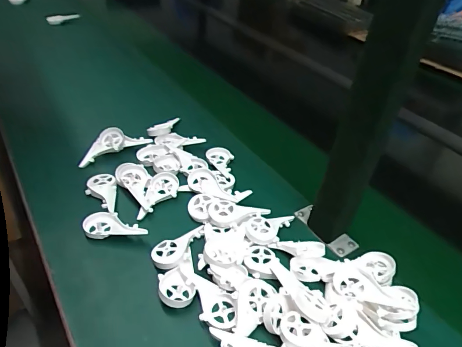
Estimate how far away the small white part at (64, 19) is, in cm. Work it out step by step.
Endpoints: (46, 21), (80, 16)
Real size ≈ 10.3 cm
Apparent size = √((80 - 46)² + (21 - 16)²) = 34 px
Focal length ≈ 360 px
Distance = focal length × real size / apparent size = 360 × 10.3 / 34 = 109.1 cm
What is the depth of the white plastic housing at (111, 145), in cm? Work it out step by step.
Endpoints: (78, 166), (151, 138)
Real size ≈ 14.1 cm
Apparent size = √((151 - 78)² + (166 - 138)²) = 78 px
Distance = focal length × real size / apparent size = 360 × 14.1 / 78 = 65.1 cm
